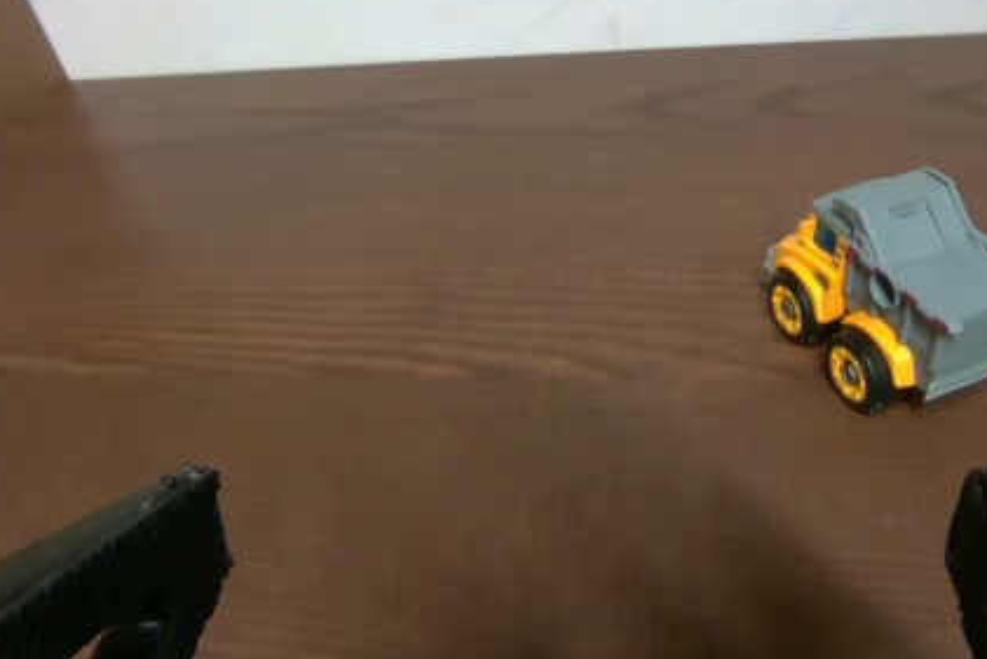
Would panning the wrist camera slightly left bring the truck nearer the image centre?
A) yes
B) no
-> B
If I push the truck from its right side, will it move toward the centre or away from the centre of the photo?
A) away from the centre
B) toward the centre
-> B
